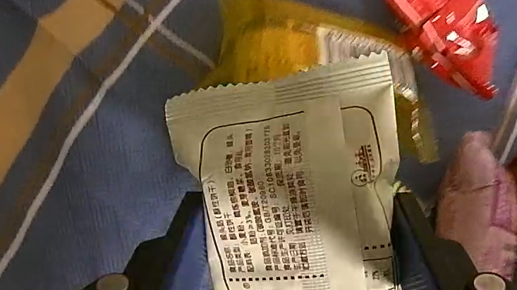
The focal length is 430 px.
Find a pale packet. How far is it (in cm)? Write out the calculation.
Location: (295, 160)
Edges: (208, 232), (391, 200)
Size in the image = sqrt((391 - 208)^2 + (232 - 200)^2) = 186 px
True size: about 4.7 cm
Depth = focal length * true size / size in the image = 430 * 4.7 / 186 = 10.9 cm
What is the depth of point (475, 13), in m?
0.20
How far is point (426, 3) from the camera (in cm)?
18.6
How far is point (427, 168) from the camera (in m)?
0.21
